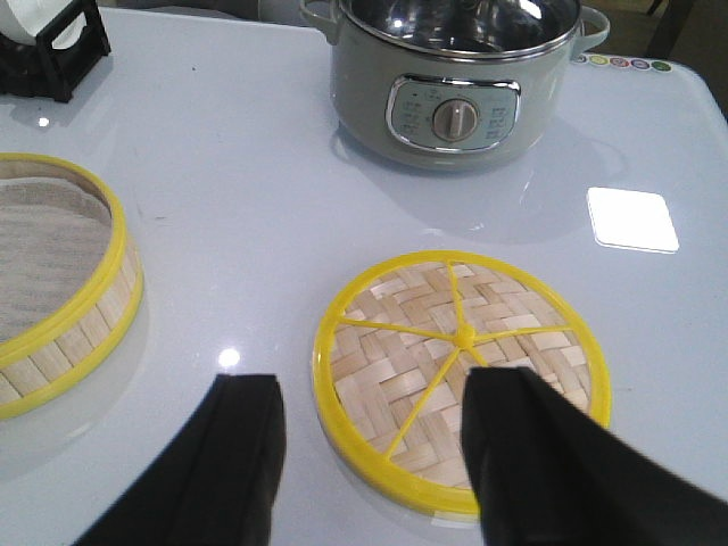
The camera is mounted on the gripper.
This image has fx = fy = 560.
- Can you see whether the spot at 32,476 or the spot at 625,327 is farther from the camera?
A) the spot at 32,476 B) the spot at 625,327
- B)
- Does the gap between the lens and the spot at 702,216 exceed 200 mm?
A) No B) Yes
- B)
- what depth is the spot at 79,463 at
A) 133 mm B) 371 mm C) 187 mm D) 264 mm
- B)
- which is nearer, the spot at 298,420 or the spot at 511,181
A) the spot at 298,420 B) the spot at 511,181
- A)
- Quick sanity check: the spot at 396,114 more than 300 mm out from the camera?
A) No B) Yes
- B)
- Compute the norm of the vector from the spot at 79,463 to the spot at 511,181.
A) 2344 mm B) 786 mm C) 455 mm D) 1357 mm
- C)
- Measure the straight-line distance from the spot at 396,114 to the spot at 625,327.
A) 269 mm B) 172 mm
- A)
